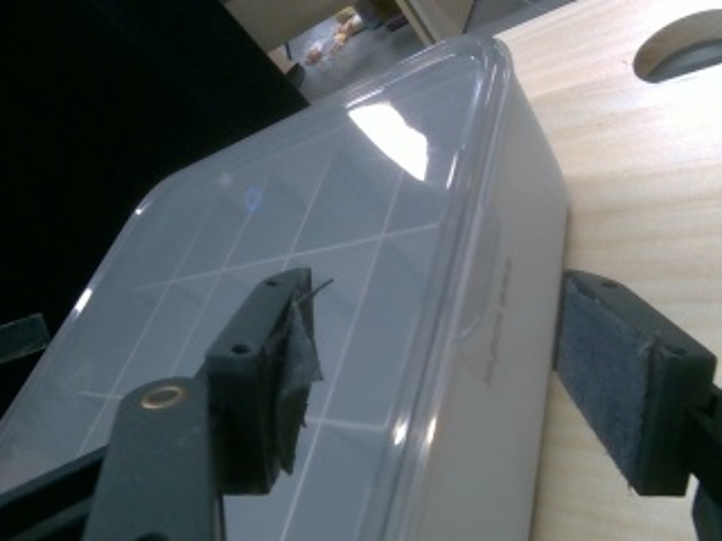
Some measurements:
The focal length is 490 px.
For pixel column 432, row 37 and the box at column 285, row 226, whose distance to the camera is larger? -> Pixel column 432, row 37.
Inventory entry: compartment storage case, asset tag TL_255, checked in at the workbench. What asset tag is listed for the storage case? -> The listed asset tag is TL_255.
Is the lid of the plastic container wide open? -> No, the lid is closed.
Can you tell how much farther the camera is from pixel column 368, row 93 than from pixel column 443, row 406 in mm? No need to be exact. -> ~134 mm.
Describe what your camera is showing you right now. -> My dark gripper fingers are positioned around the side of a translucent plastic container divided into compartments, which sits on a pale wooden surface.
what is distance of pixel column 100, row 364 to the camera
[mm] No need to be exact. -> ~332 mm.
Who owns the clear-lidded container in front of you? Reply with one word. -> Unknown
